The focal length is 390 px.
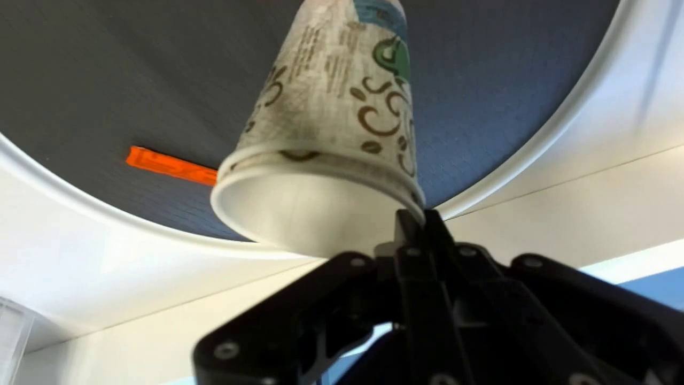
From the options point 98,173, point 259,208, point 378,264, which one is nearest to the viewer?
point 378,264

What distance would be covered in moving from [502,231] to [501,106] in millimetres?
187

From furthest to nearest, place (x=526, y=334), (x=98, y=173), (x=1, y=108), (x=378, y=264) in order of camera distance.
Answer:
(x=98, y=173)
(x=1, y=108)
(x=378, y=264)
(x=526, y=334)

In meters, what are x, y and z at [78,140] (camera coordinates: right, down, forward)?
(-0.192, -0.039, 0.283)

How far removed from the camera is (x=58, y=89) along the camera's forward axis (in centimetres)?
24.9

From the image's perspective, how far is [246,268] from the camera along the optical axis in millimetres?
499

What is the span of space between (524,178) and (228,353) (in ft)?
1.387

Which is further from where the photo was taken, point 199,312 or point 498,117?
point 199,312

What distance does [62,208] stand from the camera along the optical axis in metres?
0.362

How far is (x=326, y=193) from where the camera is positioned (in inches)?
7.77

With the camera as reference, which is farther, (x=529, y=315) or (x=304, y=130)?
(x=304, y=130)

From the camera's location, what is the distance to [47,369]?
583 millimetres

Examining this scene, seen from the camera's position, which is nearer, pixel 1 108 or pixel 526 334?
pixel 526 334

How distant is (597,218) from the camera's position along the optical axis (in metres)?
0.431

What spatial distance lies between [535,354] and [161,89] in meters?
0.263

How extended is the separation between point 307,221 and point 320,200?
0.012 m

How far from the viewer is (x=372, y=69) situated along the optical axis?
0.556 ft

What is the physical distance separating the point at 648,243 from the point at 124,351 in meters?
0.658

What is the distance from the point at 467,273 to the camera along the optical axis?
11.5 cm

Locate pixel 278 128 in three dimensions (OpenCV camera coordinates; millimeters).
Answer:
(-25, -25, 148)

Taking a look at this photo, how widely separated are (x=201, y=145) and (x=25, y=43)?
116 mm

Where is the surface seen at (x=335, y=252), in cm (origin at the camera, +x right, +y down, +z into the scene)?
(-0.5, 2.9, 19.5)

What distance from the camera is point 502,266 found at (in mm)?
128
